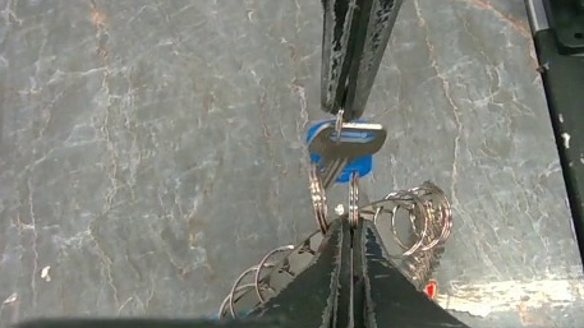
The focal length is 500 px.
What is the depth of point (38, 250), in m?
0.341
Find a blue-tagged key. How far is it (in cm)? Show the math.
Position in the image: (344, 155)
Opposite edges: (312, 159), (385, 135)
Size in pixels = √((385 - 312)² + (159 - 135)²) = 77 px
Real size ≈ 2.5 cm
Distance = focal length × real size / size in pixels = 500 × 2.5 / 77 = 16.2 cm
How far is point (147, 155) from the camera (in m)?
0.368
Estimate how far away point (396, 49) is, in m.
0.391
